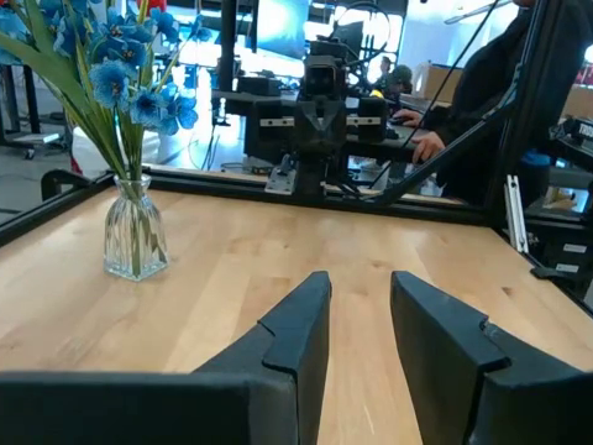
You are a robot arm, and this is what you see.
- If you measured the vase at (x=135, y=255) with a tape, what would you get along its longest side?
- approximately 11.3 centimeters
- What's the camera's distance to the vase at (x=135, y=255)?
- approximately 45.8 centimeters
